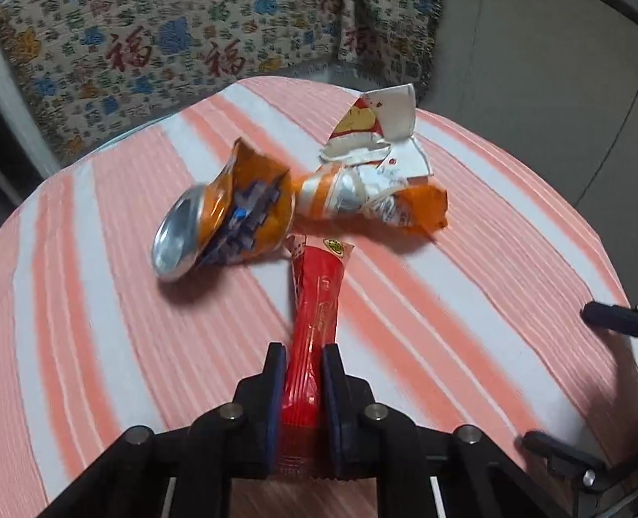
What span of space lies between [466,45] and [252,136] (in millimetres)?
693

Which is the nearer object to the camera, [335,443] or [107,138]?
[335,443]

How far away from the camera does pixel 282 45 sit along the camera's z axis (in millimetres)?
755

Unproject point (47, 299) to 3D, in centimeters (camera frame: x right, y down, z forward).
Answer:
(-20.4, 2.8, 16.4)

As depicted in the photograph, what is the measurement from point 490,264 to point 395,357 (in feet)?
0.301

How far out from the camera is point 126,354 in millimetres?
148

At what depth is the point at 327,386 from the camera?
0.095 m

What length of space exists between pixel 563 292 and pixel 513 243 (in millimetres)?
52

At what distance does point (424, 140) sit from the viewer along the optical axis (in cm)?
25.1

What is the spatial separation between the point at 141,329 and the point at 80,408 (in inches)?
2.62

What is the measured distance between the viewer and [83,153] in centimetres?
62.4

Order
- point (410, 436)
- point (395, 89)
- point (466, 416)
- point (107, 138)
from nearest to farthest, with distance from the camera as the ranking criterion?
1. point (410, 436)
2. point (466, 416)
3. point (395, 89)
4. point (107, 138)

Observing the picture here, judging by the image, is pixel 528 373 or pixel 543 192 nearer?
pixel 528 373

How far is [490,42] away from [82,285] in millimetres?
863

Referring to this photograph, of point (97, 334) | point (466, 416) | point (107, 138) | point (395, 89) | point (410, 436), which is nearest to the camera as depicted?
point (410, 436)

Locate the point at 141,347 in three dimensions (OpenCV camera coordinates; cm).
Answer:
(-10.2, 5.0, 15.1)

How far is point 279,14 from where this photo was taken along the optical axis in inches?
26.18

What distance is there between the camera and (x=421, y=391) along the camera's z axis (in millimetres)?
140

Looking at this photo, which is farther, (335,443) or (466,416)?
(466,416)

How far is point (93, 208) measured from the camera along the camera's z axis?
21.5 cm

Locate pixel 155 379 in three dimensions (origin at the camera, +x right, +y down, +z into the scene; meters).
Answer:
(-0.088, 0.065, 0.141)

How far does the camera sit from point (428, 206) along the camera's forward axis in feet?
0.561

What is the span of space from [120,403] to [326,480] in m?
0.117
